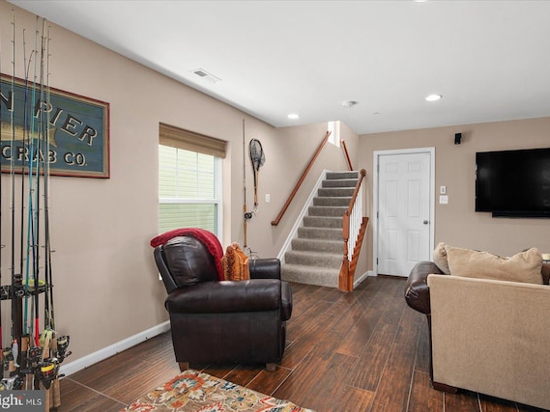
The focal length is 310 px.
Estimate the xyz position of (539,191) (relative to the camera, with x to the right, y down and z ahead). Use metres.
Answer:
(3.35, -0.18, 3.82)

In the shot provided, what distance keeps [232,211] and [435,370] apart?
98.2 inches

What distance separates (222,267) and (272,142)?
244 cm

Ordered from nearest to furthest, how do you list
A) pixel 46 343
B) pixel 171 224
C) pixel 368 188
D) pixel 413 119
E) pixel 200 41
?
pixel 46 343 → pixel 200 41 → pixel 171 224 → pixel 413 119 → pixel 368 188

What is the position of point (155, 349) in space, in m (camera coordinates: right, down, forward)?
(-0.93, 1.12, 2.48)

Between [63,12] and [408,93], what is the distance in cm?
285

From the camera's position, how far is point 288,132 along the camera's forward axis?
4.89m

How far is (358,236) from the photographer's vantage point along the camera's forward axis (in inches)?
178

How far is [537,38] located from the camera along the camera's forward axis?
201cm

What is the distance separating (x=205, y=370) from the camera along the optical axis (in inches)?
84.5

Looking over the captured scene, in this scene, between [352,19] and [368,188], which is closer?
[352,19]

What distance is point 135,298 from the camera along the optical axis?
2578 millimetres

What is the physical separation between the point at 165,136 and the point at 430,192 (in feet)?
12.3

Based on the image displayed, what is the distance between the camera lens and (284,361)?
2.26m

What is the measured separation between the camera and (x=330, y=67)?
2.53 meters

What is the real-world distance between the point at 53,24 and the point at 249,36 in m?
1.25

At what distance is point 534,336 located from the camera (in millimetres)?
1592

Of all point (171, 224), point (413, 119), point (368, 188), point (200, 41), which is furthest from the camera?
point (368, 188)

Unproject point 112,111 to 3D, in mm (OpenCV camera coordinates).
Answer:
(-1216, -712, 2406)

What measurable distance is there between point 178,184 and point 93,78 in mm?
1133

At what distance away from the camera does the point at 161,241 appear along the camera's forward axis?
248 cm

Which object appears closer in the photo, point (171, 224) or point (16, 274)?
point (16, 274)
